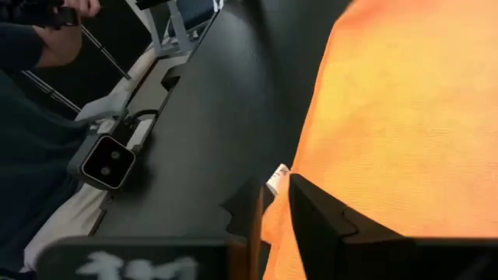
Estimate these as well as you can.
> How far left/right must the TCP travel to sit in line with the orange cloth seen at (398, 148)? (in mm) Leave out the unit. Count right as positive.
+90
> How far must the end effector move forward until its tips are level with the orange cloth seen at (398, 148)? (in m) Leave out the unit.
0.063
